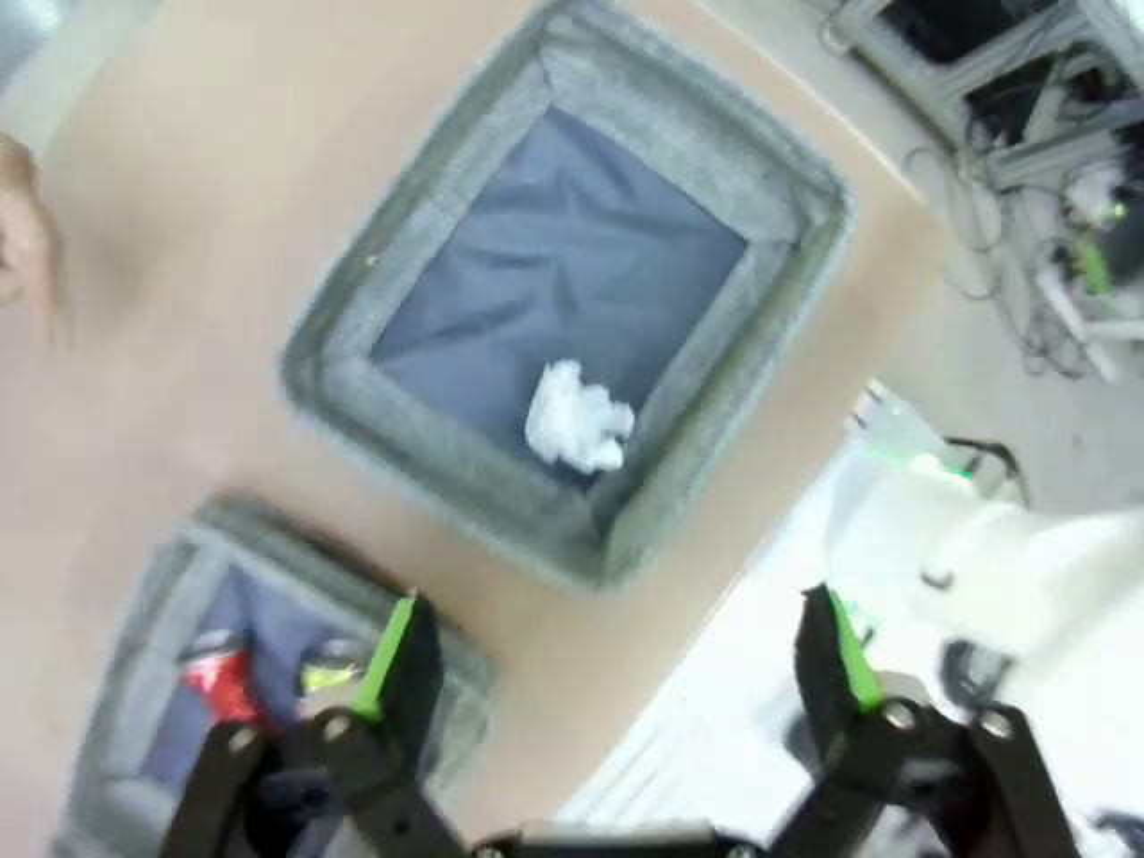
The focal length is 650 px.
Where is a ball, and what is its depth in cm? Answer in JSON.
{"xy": [576, 417], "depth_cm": 38.3}
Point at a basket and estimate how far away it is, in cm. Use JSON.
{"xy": [787, 177], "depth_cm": 37.3}
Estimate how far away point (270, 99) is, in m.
0.352
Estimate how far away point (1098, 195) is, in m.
1.492
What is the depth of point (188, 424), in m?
0.363
